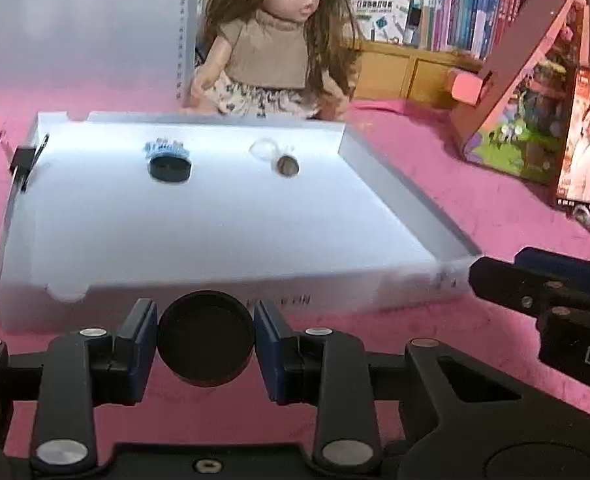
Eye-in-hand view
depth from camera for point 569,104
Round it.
19 inches.
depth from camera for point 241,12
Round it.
19 inches.
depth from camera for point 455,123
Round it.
24 inches.
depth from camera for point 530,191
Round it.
22 inches.
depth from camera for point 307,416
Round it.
9 inches.
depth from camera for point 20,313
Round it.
8 inches.
